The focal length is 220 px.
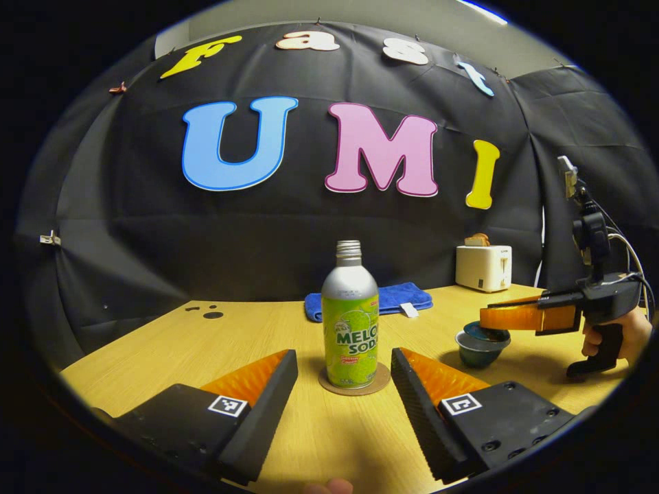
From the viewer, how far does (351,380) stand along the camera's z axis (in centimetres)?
20.2

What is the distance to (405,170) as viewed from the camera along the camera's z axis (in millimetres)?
578

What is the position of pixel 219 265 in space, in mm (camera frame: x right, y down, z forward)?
(-298, 54, 539)

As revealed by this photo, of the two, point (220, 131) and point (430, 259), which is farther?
point (430, 259)

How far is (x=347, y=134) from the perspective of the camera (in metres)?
0.533

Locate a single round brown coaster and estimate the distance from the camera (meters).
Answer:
(355,392), 0.197 meters

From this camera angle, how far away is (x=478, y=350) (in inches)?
7.62

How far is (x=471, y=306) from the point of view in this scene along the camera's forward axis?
0.473 meters

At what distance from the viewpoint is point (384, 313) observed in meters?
0.492

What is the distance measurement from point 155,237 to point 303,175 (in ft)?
1.513

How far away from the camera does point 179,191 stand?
47.1cm

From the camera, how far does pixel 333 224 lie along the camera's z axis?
57.6cm

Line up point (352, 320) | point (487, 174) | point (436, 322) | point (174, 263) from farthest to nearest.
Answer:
1. point (487, 174)
2. point (174, 263)
3. point (436, 322)
4. point (352, 320)

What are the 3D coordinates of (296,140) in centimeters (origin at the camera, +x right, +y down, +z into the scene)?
(-9.1, -31.6, 51.2)

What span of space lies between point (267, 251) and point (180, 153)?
0.407 metres

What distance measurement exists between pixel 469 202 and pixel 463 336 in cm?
59.9

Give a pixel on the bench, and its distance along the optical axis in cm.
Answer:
(192, 343), 30.4 cm

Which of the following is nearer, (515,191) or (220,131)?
(220,131)

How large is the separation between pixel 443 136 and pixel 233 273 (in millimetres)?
831
